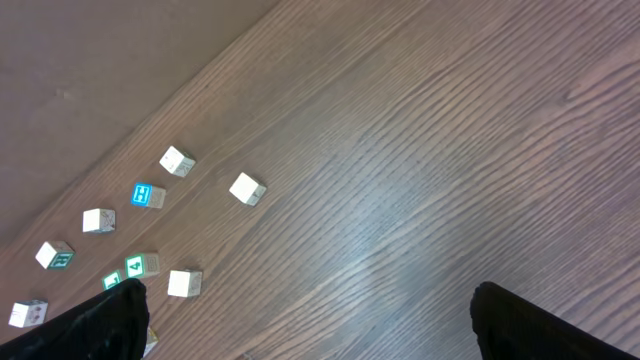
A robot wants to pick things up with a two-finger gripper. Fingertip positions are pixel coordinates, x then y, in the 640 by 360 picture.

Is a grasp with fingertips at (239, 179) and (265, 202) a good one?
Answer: Yes

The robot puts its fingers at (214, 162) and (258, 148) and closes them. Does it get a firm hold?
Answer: No

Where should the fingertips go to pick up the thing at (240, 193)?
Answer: [[236, 211], [267, 168]]

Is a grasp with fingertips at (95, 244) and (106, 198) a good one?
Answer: Yes

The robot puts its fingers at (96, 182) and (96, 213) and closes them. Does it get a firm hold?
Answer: No

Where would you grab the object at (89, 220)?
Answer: [[105, 238], [106, 205]]

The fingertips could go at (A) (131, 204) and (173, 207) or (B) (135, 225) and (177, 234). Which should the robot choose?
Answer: A

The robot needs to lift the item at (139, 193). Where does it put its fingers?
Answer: [[145, 214], [154, 178]]

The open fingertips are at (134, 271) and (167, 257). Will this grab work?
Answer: No

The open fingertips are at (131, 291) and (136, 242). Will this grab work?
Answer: Yes

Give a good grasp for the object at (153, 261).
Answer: [[136, 250], [136, 281]]

